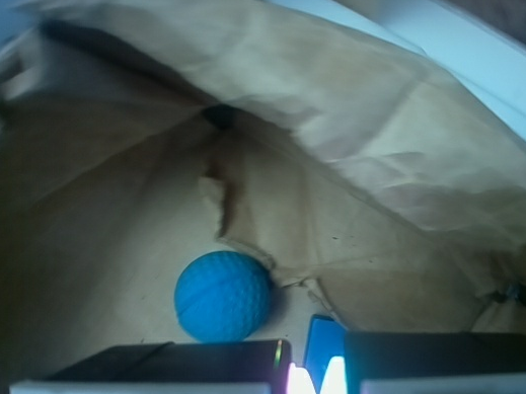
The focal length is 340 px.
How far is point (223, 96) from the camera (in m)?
0.064
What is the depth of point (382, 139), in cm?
6.7
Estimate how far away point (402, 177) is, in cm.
7.0
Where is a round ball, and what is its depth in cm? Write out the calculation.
Location: (222, 296)
Opposite edges: (174, 296), (270, 296)
Size in pixels = 270 − 174 = 96 px
Physical size ≈ 4.1 cm
Depth = focal length × physical size ÷ size in pixels = 340 × 4.1 ÷ 96 = 14.5 cm
